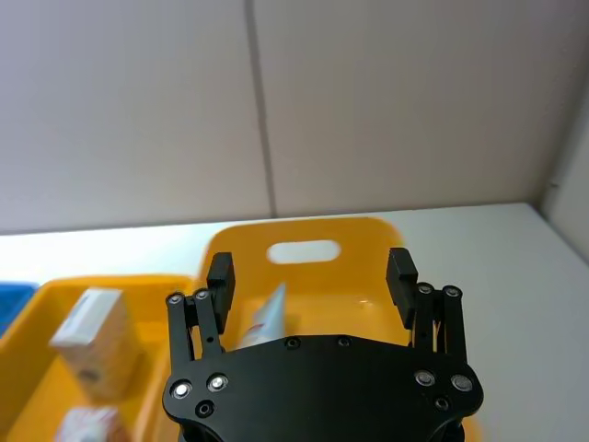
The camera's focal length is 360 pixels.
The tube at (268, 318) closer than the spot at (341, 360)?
No.
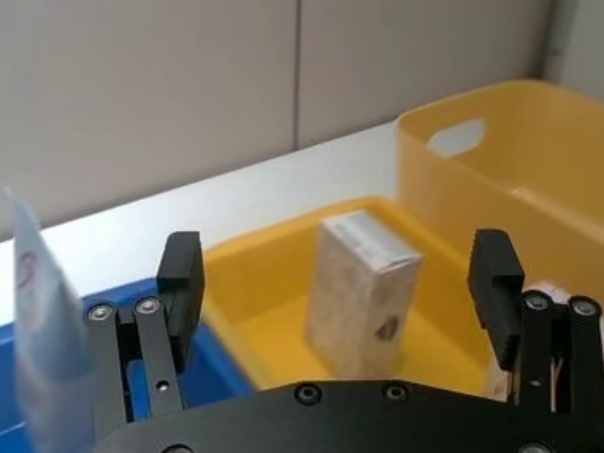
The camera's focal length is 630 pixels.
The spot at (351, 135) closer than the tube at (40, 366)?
No.
